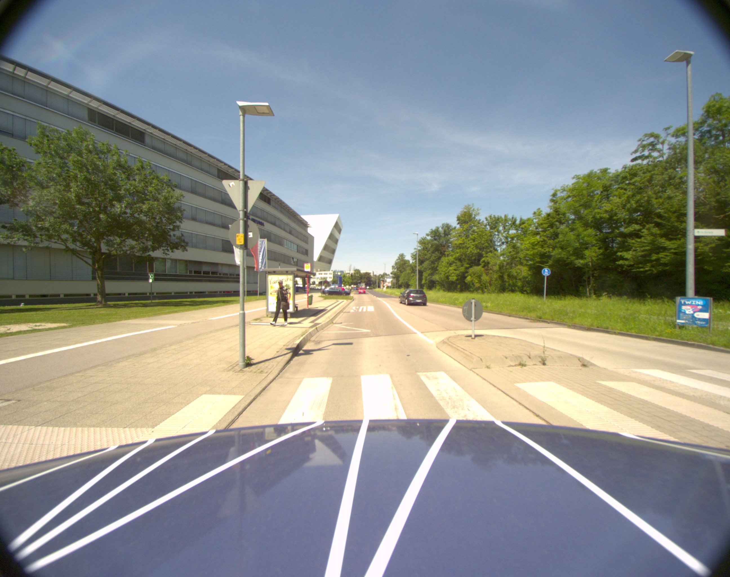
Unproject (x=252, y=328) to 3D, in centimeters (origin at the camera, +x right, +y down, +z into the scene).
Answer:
(-446, 143, 1000)

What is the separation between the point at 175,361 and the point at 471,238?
45.8m

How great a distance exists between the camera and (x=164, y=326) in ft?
32.7

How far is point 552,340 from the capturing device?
8271 millimetres

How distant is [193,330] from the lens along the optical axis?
9.30m

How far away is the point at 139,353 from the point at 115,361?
607 millimetres

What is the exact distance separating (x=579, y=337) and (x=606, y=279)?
16.6 meters

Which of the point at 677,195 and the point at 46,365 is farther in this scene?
the point at 677,195

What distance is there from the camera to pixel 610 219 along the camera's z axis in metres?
18.4

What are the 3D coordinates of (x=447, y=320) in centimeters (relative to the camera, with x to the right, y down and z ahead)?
(410, 146, 1294)

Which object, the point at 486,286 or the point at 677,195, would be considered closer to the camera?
the point at 677,195

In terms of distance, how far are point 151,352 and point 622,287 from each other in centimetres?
2841

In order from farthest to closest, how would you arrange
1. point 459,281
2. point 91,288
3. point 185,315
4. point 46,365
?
point 459,281
point 91,288
point 185,315
point 46,365

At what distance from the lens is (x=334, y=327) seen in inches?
460

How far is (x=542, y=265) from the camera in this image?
23.1 m

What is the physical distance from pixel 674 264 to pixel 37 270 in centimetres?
4506

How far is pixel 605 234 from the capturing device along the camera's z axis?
21.6 m

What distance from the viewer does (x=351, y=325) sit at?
12.2 meters

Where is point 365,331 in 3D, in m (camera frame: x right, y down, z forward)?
(-0.02, 1.60, 10.34)

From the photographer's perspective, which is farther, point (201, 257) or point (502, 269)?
point (502, 269)

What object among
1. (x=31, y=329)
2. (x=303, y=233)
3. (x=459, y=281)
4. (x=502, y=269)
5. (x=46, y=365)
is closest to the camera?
(x=46, y=365)

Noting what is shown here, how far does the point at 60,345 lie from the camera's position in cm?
673

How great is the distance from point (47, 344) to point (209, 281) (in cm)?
2970
